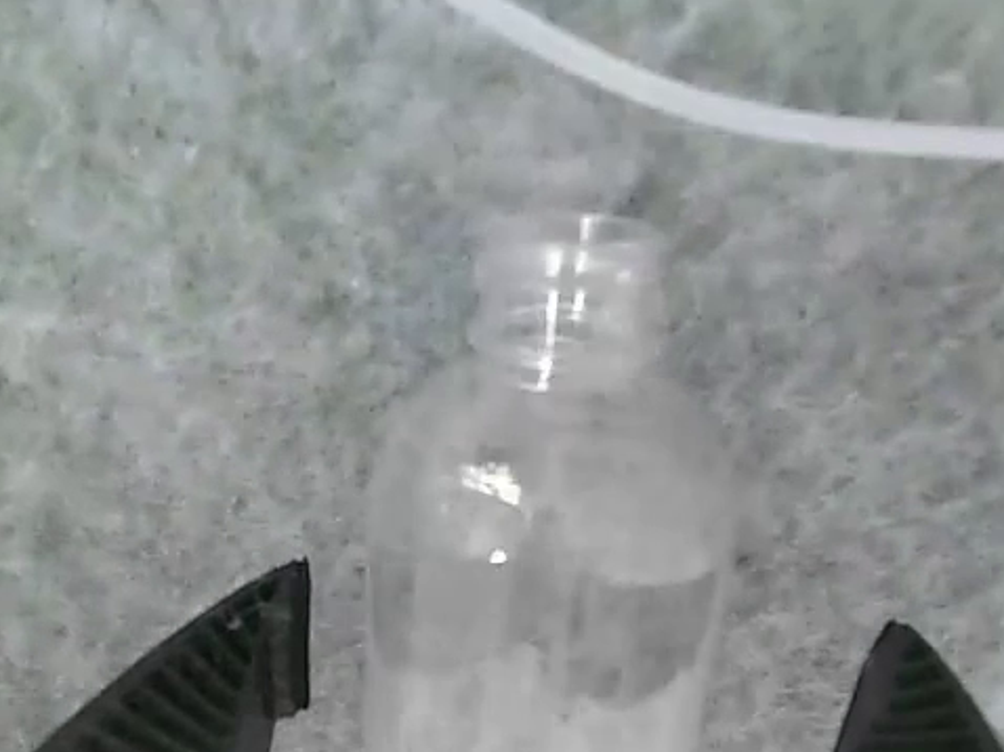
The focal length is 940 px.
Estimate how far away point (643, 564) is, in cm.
13.1
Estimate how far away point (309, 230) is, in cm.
12.1
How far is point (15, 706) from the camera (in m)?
0.14
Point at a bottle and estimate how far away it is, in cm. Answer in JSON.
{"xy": [551, 498], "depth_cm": 12.5}
